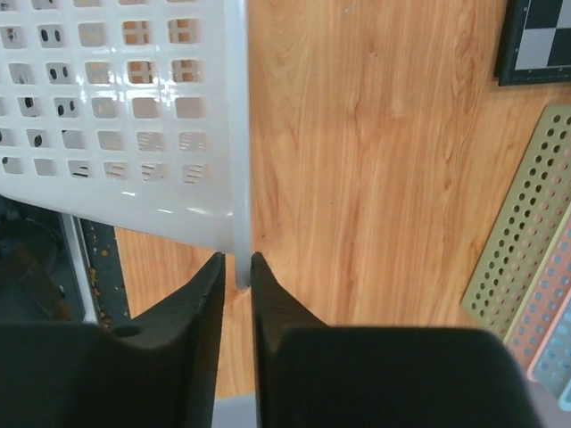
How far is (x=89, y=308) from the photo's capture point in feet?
1.272

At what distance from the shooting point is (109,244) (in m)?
0.382

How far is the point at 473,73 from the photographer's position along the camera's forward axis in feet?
1.344

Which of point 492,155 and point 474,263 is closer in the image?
point 492,155

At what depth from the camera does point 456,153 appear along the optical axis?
0.442 meters

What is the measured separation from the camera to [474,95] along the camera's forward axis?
1.377 ft

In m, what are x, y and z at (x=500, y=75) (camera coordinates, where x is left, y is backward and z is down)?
(-0.216, -0.404, -0.140)

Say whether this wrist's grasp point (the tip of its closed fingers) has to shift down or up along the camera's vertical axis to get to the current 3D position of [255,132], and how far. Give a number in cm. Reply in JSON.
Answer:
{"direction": "up", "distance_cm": 9.8}

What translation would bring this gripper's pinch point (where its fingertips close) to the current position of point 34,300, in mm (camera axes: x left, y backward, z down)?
(149, -94, 39)

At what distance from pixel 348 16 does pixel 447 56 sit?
0.375 ft

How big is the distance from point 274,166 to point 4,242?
24.0 cm

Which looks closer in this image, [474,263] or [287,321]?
[287,321]

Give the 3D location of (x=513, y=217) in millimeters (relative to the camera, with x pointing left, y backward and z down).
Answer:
(-263, -467, 4)

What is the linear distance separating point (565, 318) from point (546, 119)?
21.1cm

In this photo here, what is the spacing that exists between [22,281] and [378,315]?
404 millimetres

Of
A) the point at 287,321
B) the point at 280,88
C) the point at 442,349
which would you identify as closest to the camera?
the point at 442,349

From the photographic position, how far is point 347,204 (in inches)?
16.85

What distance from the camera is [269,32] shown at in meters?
0.339

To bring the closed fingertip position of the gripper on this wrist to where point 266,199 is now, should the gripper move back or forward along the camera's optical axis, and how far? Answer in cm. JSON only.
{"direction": "forward", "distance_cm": 25.1}

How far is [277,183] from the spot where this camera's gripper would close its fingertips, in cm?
25.3

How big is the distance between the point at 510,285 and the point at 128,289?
428 mm

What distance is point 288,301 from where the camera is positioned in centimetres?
9.6

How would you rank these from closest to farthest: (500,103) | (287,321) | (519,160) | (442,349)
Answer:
(442,349) → (287,321) → (500,103) → (519,160)

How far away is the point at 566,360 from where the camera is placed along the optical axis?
15.51 inches

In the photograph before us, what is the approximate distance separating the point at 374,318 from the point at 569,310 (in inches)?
7.86

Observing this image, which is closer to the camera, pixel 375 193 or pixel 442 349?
pixel 442 349

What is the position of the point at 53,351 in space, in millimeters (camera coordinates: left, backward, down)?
(20, -31, 12)
